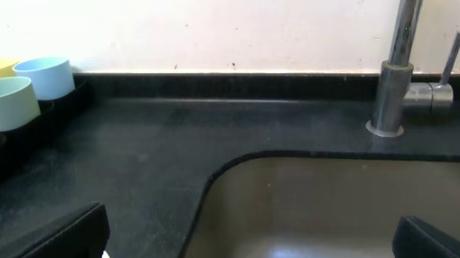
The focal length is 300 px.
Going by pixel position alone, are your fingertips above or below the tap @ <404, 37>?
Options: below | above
below
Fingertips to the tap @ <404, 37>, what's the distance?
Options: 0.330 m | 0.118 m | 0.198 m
0.330 m
